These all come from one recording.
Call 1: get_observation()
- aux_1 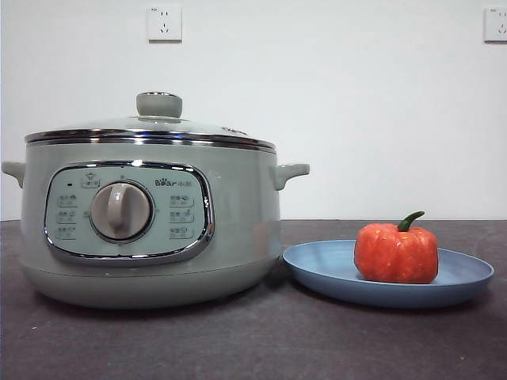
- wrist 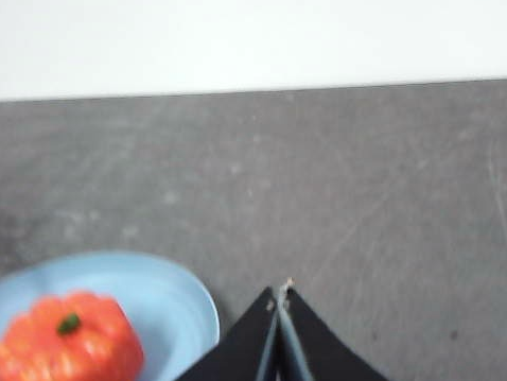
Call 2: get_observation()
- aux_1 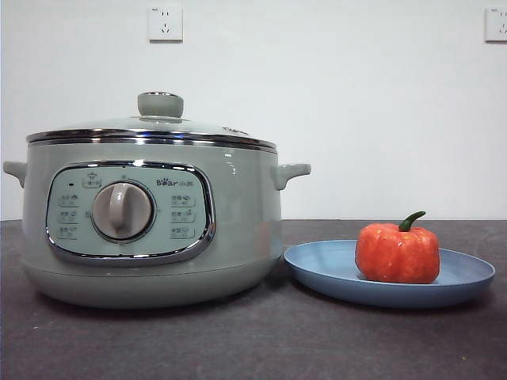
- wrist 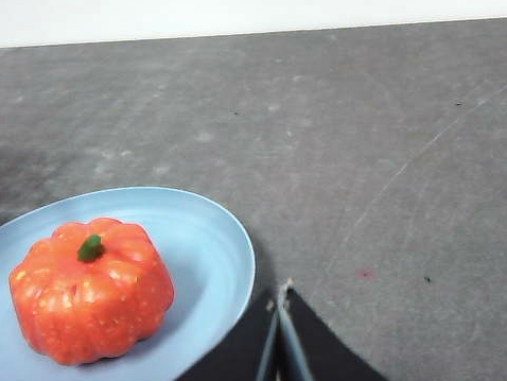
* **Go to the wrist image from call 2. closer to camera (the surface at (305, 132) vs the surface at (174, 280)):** the surface at (174, 280)
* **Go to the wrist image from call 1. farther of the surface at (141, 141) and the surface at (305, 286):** the surface at (141, 141)
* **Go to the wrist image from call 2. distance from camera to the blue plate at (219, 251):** 0.32 metres
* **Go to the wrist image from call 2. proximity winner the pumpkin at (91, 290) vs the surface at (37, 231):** the pumpkin at (91, 290)
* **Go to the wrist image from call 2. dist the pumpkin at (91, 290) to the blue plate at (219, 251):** 0.10 metres
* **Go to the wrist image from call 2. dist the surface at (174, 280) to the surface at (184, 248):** 0.03 metres
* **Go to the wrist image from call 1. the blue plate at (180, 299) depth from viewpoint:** 0.36 metres
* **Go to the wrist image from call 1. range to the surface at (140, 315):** 0.36 metres
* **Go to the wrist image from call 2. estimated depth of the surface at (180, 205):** 0.35 metres
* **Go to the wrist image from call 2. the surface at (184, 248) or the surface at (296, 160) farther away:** the surface at (296, 160)
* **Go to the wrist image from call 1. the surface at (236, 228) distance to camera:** 0.44 metres
